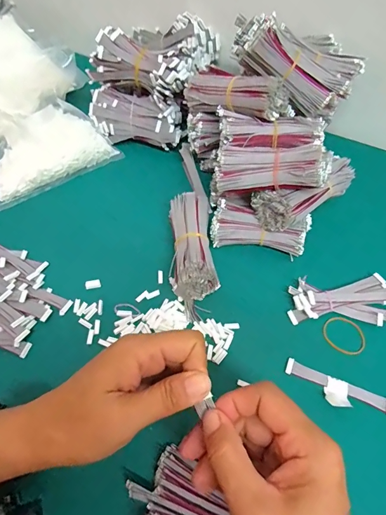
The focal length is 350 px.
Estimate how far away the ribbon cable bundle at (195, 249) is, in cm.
35.1
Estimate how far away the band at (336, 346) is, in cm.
32.7
